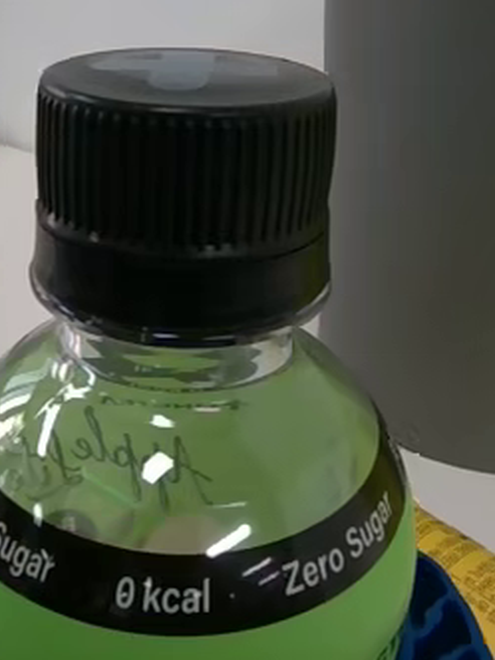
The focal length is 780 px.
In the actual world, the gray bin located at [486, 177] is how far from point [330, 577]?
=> Estimated: 22.6 cm.
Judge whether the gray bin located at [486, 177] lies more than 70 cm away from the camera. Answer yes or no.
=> No.
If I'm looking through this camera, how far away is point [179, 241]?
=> About 8.6 cm.
